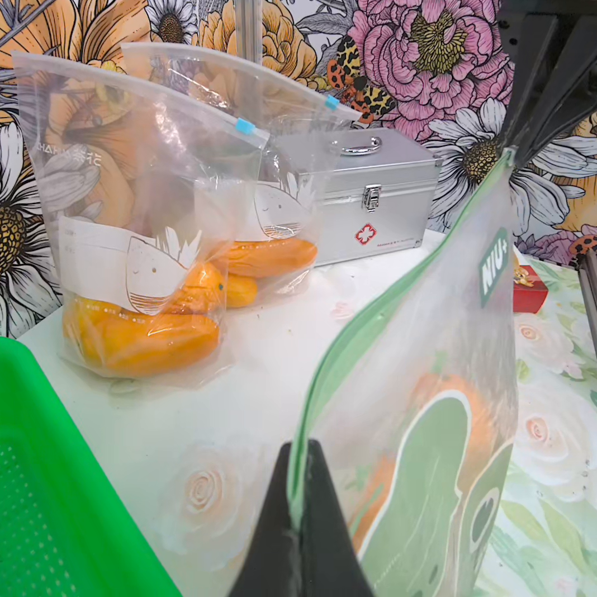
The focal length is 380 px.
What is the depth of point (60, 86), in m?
0.350
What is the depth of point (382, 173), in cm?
58.3
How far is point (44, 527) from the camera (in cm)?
32.7
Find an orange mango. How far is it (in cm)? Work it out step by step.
Position in the image: (127, 342)
Endpoints: (63, 331), (212, 353)
Span in the image = sqrt((212 - 63)^2 + (353 - 331)^2) = 151 px
True span: about 17.0 cm
Distance = focal length * true span / span in the image = 380 * 17.0 / 151 = 42.8 cm
